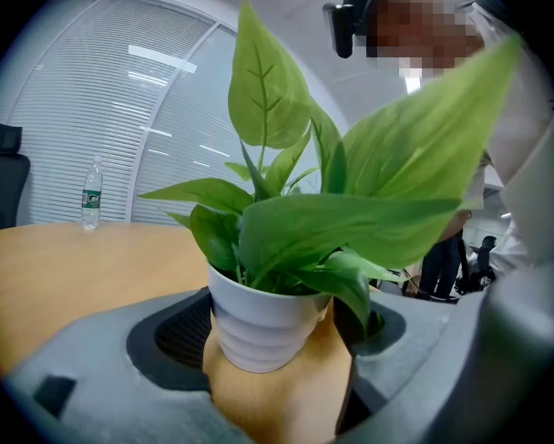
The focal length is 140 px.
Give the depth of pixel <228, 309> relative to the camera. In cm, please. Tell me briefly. Pixel <228, 309> is at a depth of 8.3 cm.
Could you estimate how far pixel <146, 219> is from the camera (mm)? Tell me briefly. Relative to the camera, pixel <146, 219> sits at a depth of 576 mm.
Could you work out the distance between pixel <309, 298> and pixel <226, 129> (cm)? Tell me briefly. Pixel <226, 129> lies at a distance from pixel <309, 298> of about 105.9 cm.
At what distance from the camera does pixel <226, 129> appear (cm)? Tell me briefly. Pixel <226, 129> sits 80.6 cm from the camera.
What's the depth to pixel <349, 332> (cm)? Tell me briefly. The z-distance from the camera to pixel <349, 332> is 7.3 cm.
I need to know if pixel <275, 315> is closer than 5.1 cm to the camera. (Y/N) N.
